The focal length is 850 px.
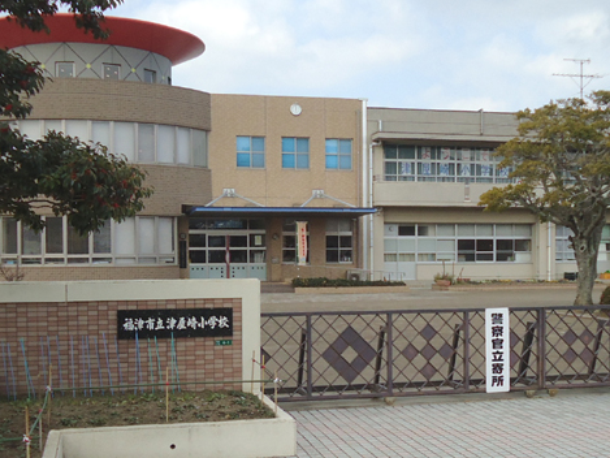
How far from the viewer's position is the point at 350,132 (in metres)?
35.2

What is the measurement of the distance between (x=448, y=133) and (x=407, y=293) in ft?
27.7

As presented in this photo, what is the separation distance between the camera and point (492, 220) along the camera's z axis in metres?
37.6

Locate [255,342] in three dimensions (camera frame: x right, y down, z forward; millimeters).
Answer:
(-565, 1314, 9756)

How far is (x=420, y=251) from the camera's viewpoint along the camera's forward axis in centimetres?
3675

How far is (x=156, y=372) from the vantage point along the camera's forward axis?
9.47 meters

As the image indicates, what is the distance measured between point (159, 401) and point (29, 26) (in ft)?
12.5

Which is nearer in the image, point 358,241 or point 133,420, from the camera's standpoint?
point 133,420

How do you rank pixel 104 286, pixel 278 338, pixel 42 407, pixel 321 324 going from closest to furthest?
pixel 42 407, pixel 104 286, pixel 278 338, pixel 321 324

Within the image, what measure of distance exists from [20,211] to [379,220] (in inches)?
1130

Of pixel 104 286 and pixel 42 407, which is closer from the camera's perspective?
pixel 42 407

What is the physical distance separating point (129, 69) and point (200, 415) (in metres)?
21.5

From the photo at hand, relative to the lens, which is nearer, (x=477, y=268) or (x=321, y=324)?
(x=321, y=324)

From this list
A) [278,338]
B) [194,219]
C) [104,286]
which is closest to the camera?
[104,286]

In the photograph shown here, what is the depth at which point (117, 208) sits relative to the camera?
7473mm

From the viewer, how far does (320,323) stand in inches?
738

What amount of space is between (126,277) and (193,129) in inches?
218

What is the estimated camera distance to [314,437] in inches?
337

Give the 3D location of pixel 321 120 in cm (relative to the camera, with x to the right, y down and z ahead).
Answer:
(71, -438, 3482)

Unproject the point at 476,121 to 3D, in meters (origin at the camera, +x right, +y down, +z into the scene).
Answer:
(7.45, -4.62, 36.90)

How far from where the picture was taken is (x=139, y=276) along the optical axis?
87.0ft

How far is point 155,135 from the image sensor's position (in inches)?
1084

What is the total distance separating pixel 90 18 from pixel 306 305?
18042 mm
